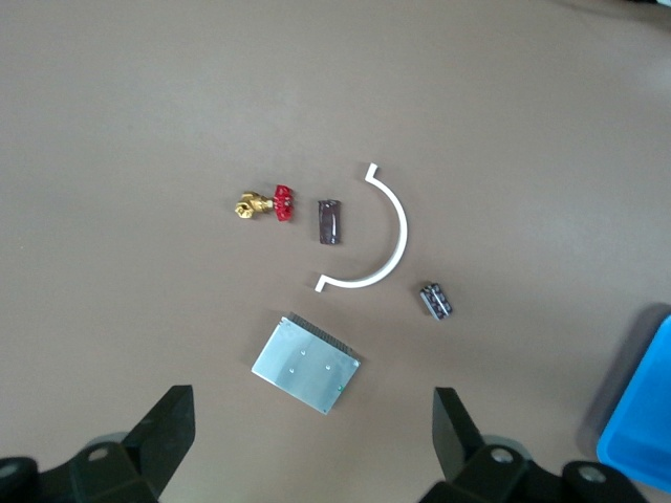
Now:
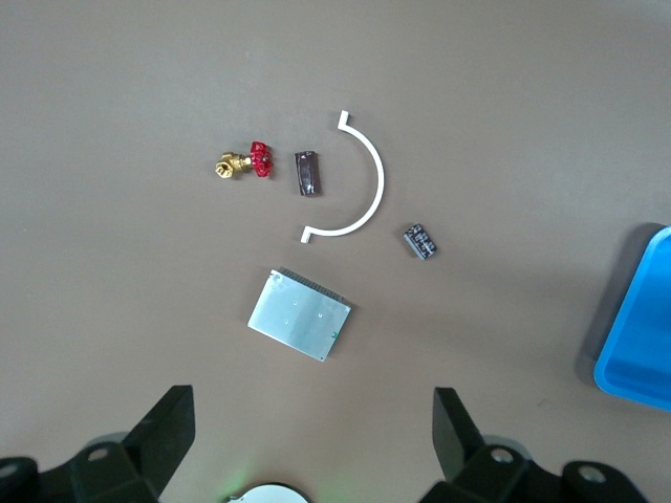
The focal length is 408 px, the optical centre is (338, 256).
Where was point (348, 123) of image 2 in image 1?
[375, 175]
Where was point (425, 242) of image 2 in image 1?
[441, 303]
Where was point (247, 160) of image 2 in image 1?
[269, 203]
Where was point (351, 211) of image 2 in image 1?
[369, 263]
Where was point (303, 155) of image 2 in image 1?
[327, 204]
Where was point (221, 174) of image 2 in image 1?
[241, 214]
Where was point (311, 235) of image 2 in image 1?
[326, 284]
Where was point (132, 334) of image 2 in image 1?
[126, 367]
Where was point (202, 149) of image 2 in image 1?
[222, 185]
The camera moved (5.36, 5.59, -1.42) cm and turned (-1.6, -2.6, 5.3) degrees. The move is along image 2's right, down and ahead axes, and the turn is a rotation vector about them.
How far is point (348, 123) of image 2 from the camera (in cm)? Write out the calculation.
Match in image 1: (375, 175)
Lens distortion: small
With the camera's turn undone = (375, 175) rotated by (1.6, 2.6, -5.3) degrees = (386, 159)
Shift in x = 386 - 348 = 38 px
Pixels from centre = 386 - 338 = 48 px
Depth = (focal length * move right - pixels from centre * move ahead) / shift = (408 * 5.36 - 48 * (-1.42)) / 38 = (2186.88 - (-68.16)) / 38 = 2255.04 / 38 = 59.3 cm
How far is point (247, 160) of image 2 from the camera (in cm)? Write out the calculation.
Match in image 1: (269, 203)
Lens distortion: small
With the camera's turn undone = (269, 203) rotated by (1.6, 2.6, -5.3) degrees = (283, 198)
Shift in y = 198 - 160 = 38 px
Pixels from centre = 198 - 256 = -58 px
Depth = (focal length * move down - pixels from centre * move ahead) / shift = (408 * 5.59 - (-58) * (-1.42)) / 38 = (2280.72 - 82.36) / 38 = 2198.36 / 38 = 57.9 cm
